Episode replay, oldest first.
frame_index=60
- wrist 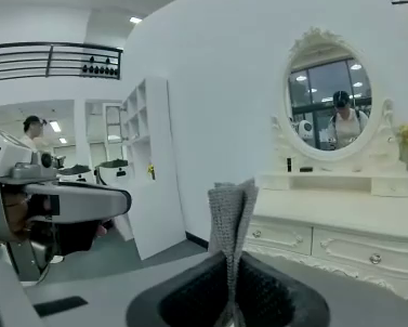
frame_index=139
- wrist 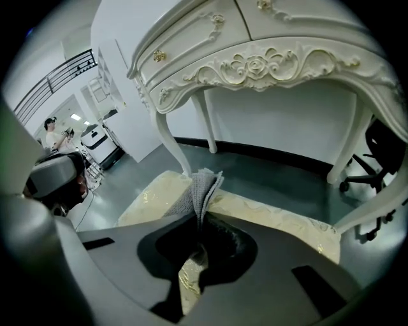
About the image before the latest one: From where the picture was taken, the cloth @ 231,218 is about 0.10 meters away.
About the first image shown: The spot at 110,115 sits 3.14 meters from the camera.
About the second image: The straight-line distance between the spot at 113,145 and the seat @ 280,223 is 3.03 meters.
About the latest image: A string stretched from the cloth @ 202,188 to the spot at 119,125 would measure 1.55 meters.
